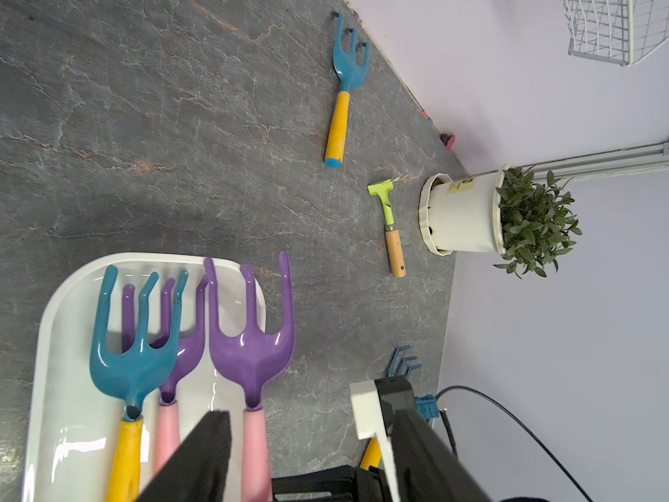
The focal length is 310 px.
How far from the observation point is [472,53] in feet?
1.83

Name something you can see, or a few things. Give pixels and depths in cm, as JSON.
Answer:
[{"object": "blue rake", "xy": [134, 357], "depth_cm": 24.2}]

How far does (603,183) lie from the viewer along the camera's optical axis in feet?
2.33

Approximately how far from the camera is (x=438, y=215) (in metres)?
0.63

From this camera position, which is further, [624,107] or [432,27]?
[624,107]

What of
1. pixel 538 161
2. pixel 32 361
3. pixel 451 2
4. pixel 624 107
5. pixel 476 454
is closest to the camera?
pixel 32 361

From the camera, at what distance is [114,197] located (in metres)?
0.25

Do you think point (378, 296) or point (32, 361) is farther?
point (378, 296)

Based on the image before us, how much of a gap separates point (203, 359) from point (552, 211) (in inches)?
22.23

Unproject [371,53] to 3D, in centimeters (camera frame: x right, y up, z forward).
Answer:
(6.0, 31.0, 52.7)

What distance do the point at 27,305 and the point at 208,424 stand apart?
22.8cm

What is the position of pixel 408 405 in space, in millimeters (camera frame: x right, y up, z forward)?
(47, -93, 205)

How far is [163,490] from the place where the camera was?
6.3 centimetres

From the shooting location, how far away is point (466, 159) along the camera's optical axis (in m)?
0.83

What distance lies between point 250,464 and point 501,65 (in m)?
0.67

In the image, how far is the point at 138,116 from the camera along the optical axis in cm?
26.2

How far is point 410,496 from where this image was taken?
7.9 cm

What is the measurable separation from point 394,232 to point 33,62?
1.560 ft
